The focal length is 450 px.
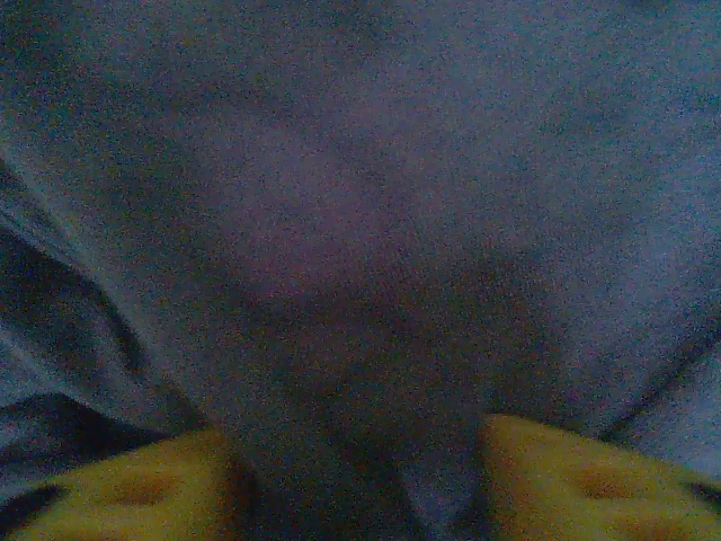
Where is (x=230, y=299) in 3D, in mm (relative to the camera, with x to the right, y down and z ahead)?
(-23, 4, 79)

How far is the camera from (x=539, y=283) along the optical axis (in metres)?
0.082

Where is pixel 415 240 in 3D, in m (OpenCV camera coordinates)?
(0.011, -0.007, 0.086)

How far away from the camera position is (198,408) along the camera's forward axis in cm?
7.8

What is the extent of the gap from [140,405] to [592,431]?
3.31 inches

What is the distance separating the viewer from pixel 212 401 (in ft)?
0.251

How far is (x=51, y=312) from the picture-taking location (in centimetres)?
7.9

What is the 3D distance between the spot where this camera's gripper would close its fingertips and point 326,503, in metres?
0.019

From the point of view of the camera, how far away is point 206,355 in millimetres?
76

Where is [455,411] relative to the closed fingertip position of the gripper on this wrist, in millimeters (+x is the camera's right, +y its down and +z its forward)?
(16, -9, -11)

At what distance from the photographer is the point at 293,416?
7.6 cm

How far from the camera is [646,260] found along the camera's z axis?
0.271 ft

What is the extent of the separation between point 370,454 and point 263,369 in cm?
2.4

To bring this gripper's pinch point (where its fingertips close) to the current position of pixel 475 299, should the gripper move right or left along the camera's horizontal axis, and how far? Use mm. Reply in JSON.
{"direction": "right", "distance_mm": 21}

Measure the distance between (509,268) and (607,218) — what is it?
0.066ft

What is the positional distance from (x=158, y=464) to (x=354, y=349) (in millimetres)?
37

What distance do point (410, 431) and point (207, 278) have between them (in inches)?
1.79

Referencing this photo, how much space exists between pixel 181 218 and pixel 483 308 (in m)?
0.059

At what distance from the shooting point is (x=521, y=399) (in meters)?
0.085

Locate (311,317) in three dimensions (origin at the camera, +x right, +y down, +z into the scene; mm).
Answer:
(-9, 8, 81)

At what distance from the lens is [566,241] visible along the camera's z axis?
0.083m
